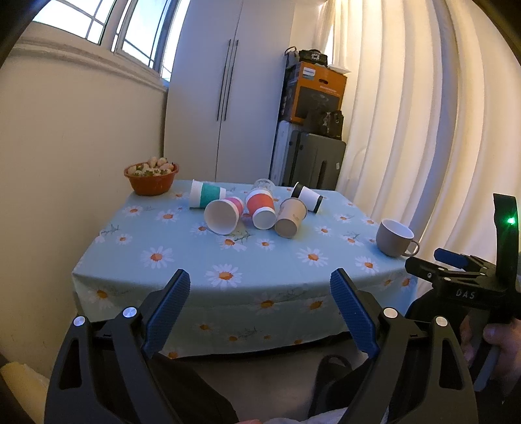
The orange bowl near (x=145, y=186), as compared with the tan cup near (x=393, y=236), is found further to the left in the image.
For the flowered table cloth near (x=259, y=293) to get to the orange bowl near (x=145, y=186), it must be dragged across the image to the left.
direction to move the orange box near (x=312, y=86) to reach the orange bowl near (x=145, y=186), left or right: left
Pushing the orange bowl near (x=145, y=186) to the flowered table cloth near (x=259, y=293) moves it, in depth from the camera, closer
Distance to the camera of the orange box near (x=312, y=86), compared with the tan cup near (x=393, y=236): farther.
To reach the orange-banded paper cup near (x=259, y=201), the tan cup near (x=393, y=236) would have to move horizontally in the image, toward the left.
